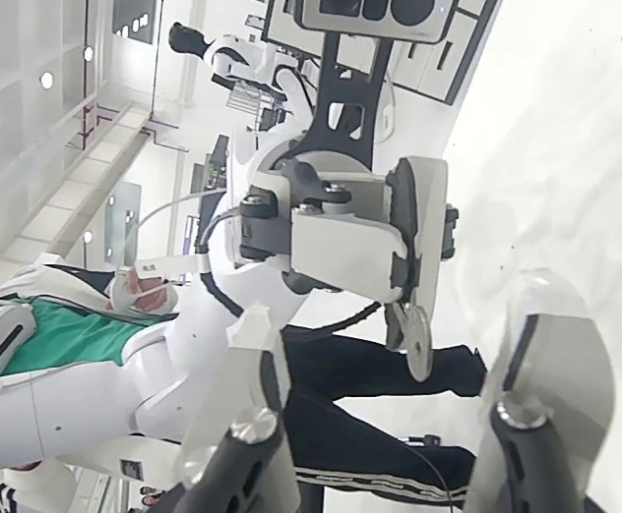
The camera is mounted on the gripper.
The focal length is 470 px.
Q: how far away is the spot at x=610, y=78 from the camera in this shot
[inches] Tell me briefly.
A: Measured from the camera, the spot at x=610, y=78 is 11.2 in away.
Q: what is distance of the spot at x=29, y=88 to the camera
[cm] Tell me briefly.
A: The distance between the lens and the spot at x=29, y=88 is 512.0 cm.
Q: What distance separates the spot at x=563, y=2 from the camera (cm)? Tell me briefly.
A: The spot at x=563, y=2 has a depth from the camera of 35.2 cm.
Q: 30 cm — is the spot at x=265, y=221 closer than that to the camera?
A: Yep
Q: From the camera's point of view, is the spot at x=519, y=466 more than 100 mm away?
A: Nope
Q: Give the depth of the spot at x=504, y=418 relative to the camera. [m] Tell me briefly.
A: The spot at x=504, y=418 lies at roughly 0.083 m from the camera.
